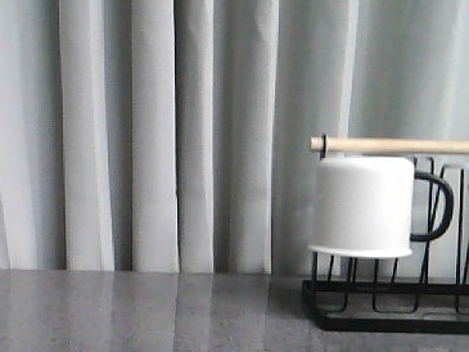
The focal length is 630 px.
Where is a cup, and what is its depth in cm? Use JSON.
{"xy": [361, 213], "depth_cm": 55.3}
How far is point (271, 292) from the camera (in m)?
0.72
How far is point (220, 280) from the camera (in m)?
0.76
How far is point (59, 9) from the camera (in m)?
0.71
